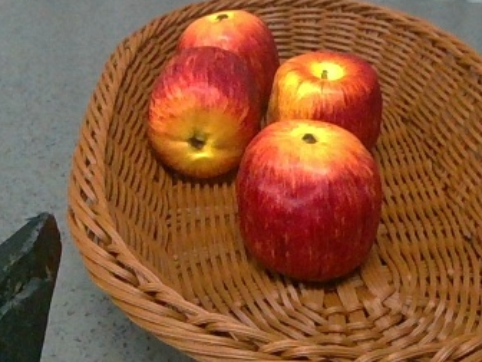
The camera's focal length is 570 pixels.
Does the red apple at (x=307, y=178) measure less than 10cm from side to side?
1: No
2: Yes
=> 2
Distance of the apple basket from the lens?
1: 54.8cm
2: 16.6cm
3: 24.7cm
4: 36.8cm
=> 3
